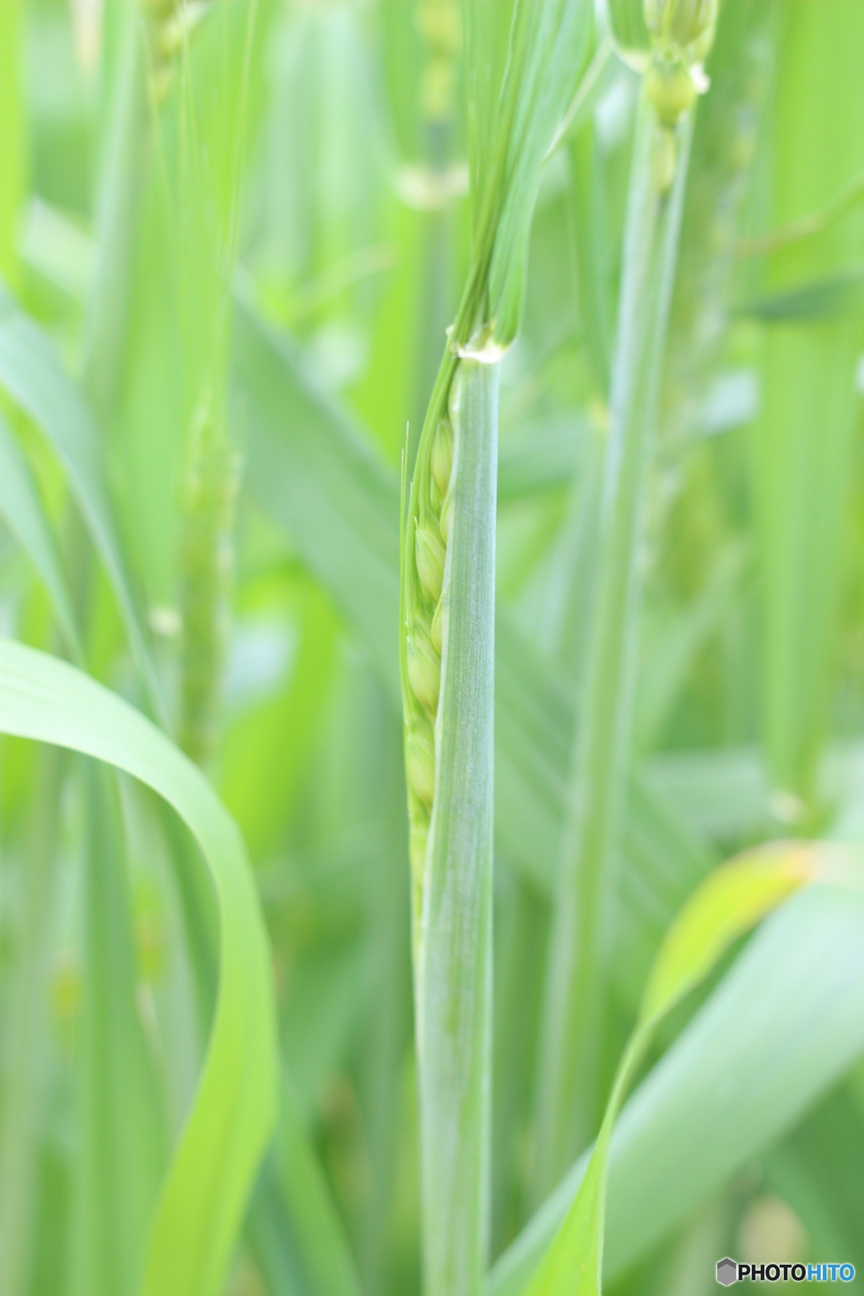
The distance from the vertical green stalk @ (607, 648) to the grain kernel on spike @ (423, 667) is 2.1 inches.
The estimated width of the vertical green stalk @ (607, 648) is 0.2 inches.
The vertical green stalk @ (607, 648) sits 8.4 inches from the camera.
